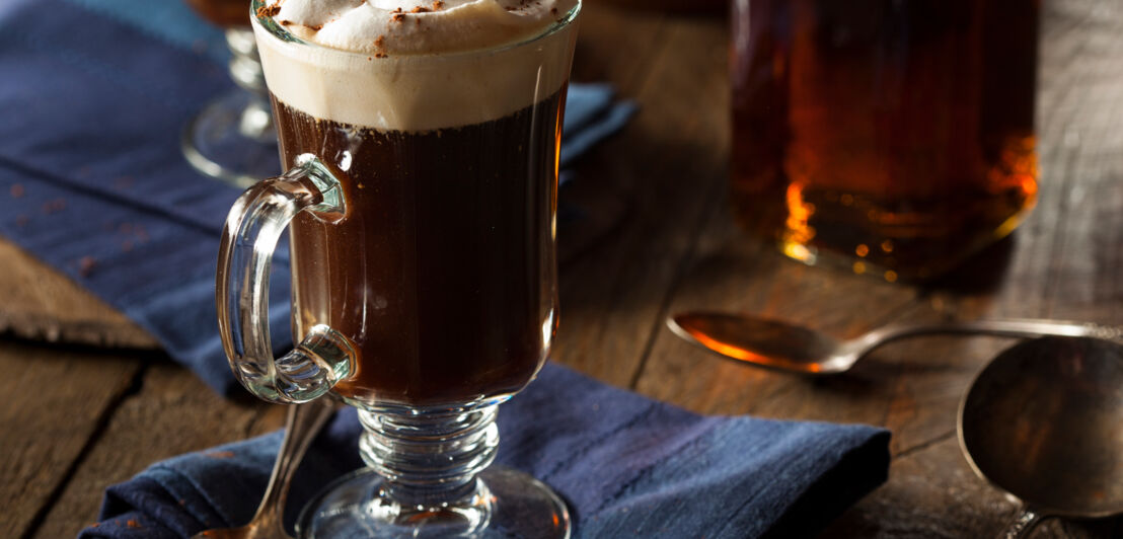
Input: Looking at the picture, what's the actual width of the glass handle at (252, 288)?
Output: ~33 millimetres
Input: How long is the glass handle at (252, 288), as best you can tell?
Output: ~54 millimetres
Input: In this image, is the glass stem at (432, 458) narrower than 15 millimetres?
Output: no
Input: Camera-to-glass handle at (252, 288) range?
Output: ~472 millimetres
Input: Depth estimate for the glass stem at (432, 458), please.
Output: ~520 millimetres
